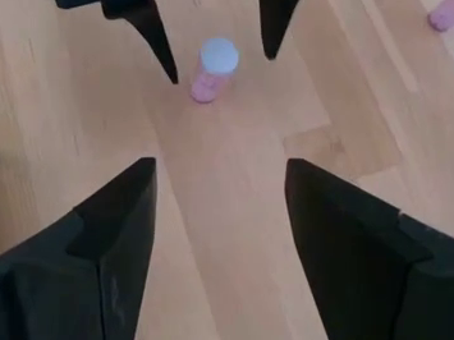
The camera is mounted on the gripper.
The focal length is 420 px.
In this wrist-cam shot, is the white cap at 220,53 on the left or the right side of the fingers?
right
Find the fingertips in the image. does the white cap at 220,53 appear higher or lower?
higher
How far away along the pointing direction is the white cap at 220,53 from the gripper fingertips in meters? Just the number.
0.177
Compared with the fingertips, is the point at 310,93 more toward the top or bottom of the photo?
top
